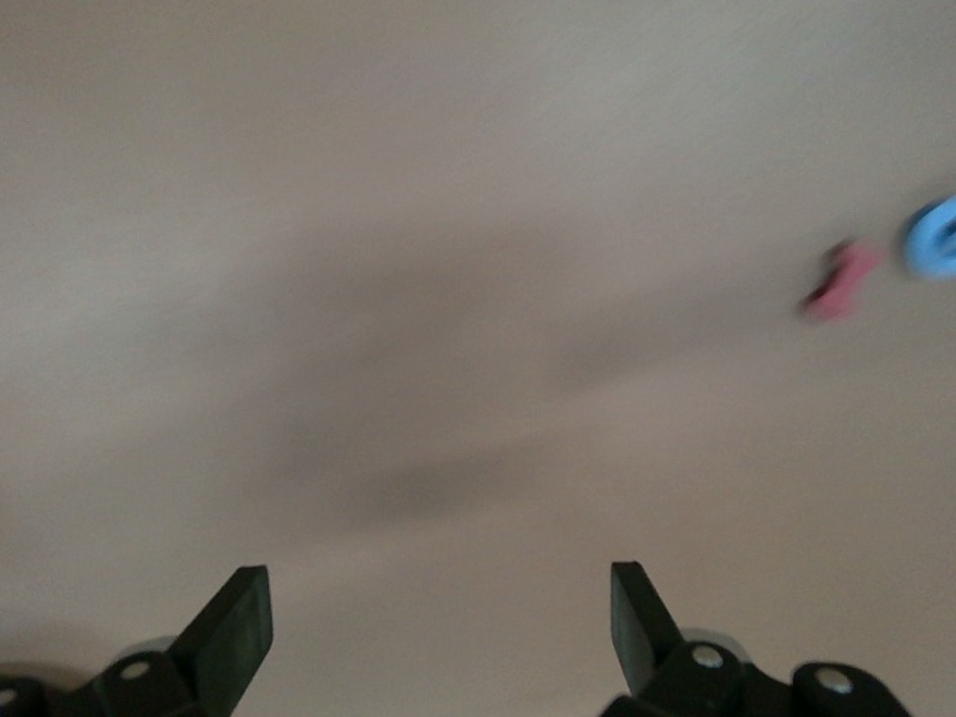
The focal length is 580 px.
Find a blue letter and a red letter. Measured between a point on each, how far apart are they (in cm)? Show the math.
Blue letter: pixel (934, 235), depth ~ 24.4 cm
Red letter: pixel (840, 281), depth ~ 25.6 cm
Difference in the image plane ~ 3.8 cm
Depth difference = 25.6 - 24.4 = 1.2 cm
Distance = sqrt(difference in the image plane**2 + depth difference**2) = sqrt(3.8**2 + 1.2**2) = 4.0 cm
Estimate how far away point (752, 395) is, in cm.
27.4
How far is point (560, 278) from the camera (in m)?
0.264
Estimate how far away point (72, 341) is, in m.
0.283
